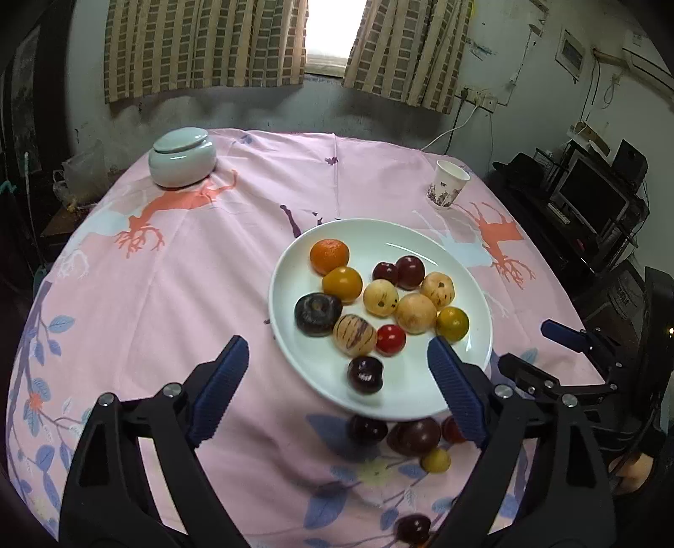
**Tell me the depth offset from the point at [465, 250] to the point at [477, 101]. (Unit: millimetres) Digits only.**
529

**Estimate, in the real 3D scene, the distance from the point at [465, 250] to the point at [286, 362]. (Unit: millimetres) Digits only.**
333

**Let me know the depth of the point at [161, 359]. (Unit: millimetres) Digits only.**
202

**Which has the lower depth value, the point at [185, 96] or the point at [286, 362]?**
point at [286, 362]

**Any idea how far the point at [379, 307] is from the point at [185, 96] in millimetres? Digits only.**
1163

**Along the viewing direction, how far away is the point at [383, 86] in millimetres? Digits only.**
790

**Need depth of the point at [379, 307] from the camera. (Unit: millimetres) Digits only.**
263

